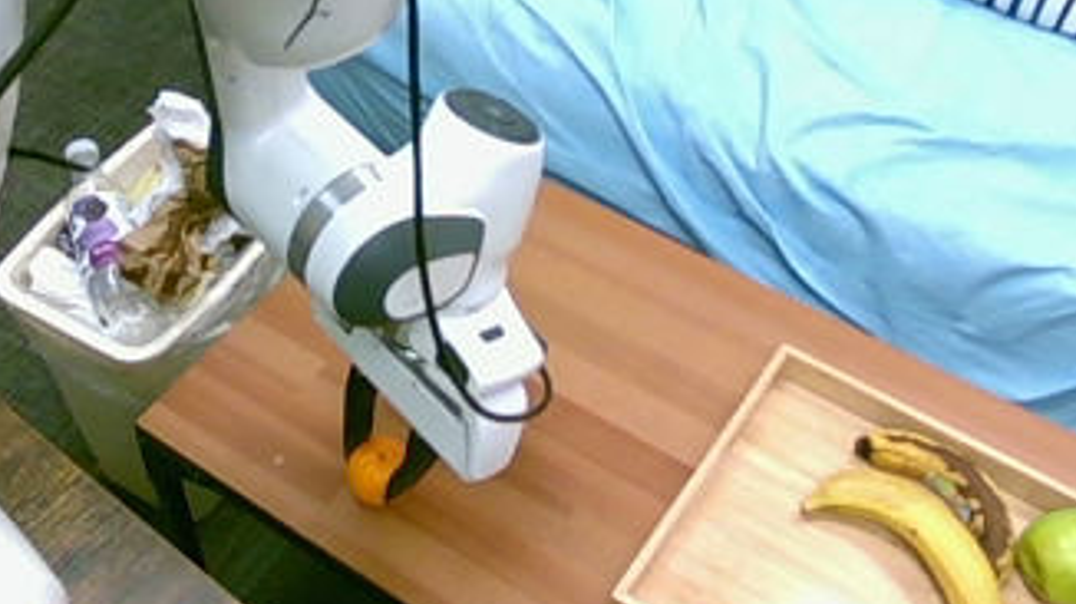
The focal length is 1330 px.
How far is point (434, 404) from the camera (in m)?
0.957
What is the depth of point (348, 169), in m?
0.823
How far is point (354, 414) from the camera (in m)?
1.048
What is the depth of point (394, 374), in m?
0.983
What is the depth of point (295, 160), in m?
0.830
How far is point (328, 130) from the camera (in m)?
0.849
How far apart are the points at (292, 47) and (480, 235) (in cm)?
24.9
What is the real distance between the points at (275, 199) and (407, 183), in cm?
8.4
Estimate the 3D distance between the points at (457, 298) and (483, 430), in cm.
12.3
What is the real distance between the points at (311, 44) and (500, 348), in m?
0.355
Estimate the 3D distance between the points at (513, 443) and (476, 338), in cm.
9.1
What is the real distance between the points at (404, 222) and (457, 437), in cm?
21.7
